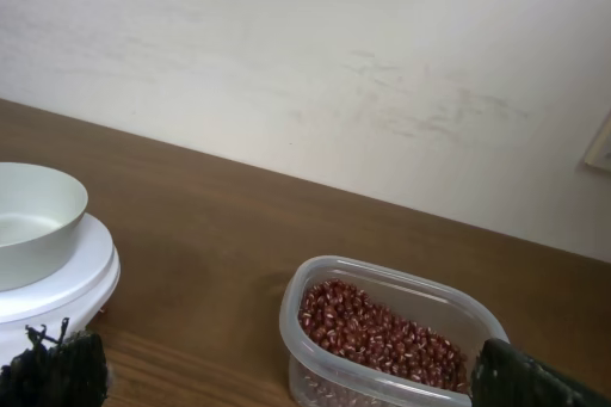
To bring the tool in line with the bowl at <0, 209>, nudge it left.
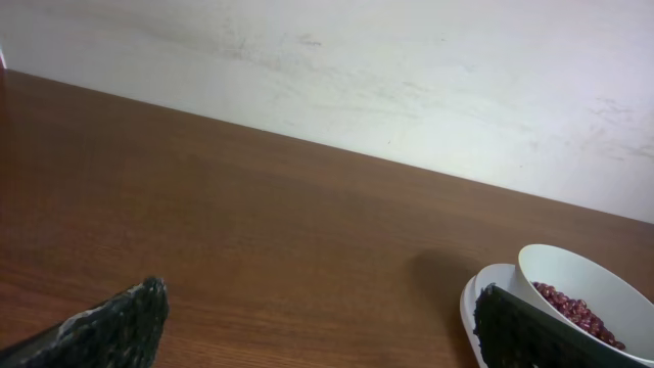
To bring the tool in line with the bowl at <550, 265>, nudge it right.
